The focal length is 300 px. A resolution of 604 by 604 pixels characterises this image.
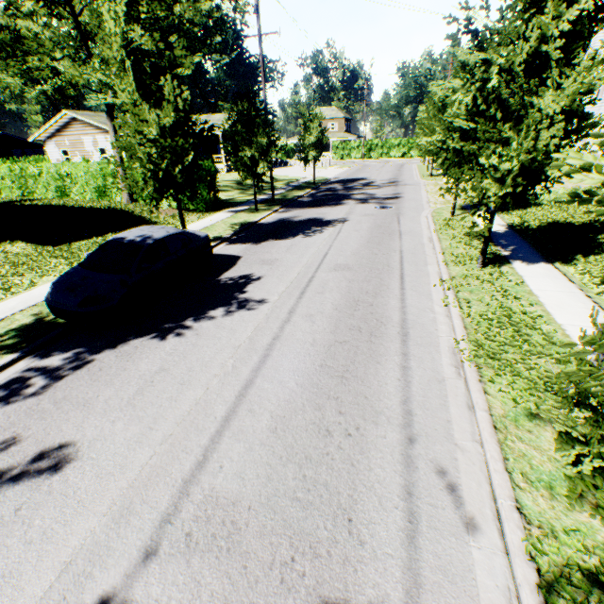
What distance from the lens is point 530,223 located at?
43.9ft

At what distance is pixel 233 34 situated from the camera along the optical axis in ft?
233

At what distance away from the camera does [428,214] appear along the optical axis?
15.9 meters

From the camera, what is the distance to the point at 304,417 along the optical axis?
4727 millimetres

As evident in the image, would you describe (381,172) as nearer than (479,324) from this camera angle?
No

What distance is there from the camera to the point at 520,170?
7219mm

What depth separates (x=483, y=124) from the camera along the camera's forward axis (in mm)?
7230

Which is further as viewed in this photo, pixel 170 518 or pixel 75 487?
pixel 75 487

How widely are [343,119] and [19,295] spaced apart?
240 ft

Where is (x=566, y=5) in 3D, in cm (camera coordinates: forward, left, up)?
(624, -547, 613)

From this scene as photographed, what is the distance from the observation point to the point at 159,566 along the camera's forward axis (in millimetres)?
3121

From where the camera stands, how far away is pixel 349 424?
459cm

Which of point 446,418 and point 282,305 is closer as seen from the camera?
point 446,418

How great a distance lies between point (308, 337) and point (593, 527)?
4.81 metres

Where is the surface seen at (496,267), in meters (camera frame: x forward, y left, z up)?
(9.35, -6.03, 1.07)

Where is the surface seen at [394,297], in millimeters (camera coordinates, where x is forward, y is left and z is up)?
(8117, -2499, 114)

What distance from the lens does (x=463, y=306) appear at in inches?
289

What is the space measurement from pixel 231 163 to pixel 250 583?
59.9ft

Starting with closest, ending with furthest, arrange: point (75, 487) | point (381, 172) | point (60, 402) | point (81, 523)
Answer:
point (81, 523) → point (75, 487) → point (60, 402) → point (381, 172)

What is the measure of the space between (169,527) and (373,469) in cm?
252

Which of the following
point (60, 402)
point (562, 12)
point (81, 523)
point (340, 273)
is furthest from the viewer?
point (340, 273)

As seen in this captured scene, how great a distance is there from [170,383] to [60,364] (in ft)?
8.60

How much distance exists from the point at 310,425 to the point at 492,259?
8.83 m
